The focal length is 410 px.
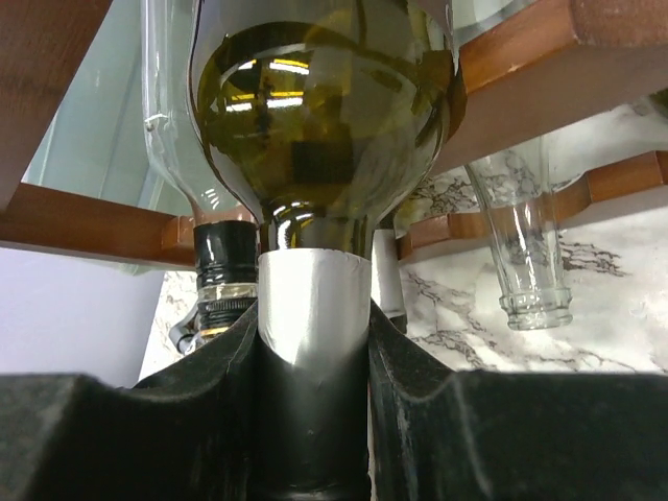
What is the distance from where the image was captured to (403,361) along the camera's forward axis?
3.46 inches

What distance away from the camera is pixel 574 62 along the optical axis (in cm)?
9.7

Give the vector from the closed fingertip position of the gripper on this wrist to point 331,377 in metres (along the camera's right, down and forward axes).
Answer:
(0.005, 0.008, -0.058)

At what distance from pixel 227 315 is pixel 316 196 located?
10.1cm

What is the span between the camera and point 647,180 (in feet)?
0.552

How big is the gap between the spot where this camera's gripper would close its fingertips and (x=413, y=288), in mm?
150

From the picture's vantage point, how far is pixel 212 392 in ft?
0.233

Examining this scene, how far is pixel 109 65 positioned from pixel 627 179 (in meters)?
0.366

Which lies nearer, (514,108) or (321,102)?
(321,102)

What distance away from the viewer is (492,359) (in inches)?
9.43

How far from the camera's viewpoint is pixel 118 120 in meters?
0.345

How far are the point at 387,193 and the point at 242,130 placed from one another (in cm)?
3.6

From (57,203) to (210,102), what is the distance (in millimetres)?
145

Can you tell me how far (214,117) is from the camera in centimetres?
8.9

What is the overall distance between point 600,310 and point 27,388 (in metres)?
0.232

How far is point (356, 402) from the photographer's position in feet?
0.311

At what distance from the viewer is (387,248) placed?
25.7 centimetres

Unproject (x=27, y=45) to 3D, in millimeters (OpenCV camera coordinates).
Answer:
(-70, -47, 92)

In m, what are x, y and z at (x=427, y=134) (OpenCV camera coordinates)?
(0.021, -0.028, 0.096)

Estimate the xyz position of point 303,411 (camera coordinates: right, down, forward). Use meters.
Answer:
(-0.008, 0.035, 0.091)

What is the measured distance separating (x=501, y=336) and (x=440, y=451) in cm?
20.6

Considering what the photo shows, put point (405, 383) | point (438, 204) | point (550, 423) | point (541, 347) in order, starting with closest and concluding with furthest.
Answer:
point (550, 423) < point (405, 383) < point (541, 347) < point (438, 204)

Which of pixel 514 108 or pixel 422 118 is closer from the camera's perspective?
pixel 422 118

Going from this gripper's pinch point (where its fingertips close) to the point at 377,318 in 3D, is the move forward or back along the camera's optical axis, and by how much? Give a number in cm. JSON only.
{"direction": "back", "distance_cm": 3.1}

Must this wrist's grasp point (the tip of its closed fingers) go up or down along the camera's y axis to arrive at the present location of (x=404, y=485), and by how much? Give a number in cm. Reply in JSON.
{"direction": "down", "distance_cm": 2.1}

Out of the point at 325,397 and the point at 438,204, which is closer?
the point at 325,397

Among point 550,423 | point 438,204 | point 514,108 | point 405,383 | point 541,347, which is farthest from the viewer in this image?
point 438,204
